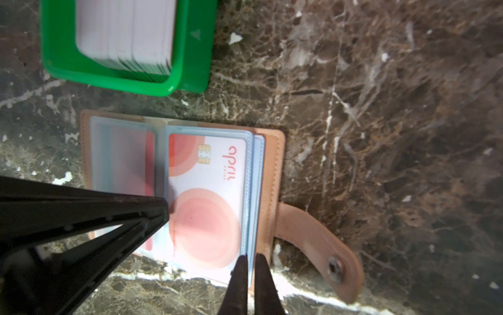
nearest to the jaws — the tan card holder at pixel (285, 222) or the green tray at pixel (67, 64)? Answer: tan card holder
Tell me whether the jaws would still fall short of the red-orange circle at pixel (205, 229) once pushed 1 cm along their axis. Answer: yes
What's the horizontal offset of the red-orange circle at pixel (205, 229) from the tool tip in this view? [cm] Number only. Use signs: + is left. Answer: 3.0
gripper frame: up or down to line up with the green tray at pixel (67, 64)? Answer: up
